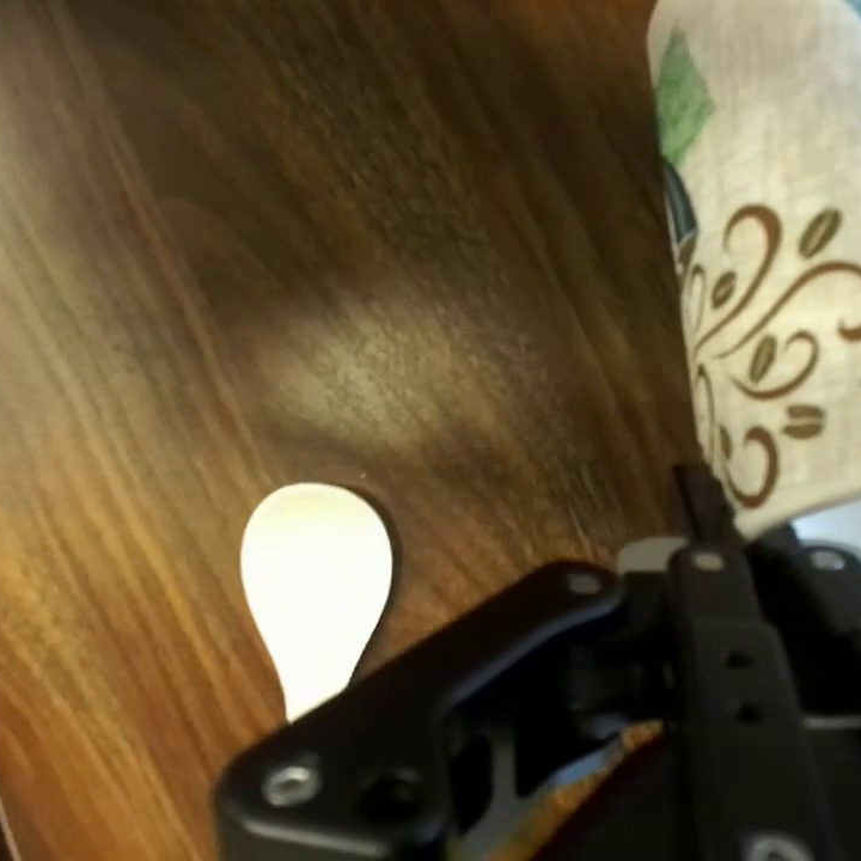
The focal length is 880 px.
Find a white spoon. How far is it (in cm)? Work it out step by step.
Pixel: (316, 551)
Edges: (252, 616), (391, 568)
Apparent size = √((391 − 252)² + (616 − 568)²) = 147 px
Actual size ≈ 3.7 cm
Depth = focal length × actual size ÷ apparent size = 880 × 3.7 ÷ 147 = 22.1 cm
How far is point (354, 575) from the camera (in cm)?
22.3
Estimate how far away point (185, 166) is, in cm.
22.4
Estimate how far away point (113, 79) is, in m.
0.22
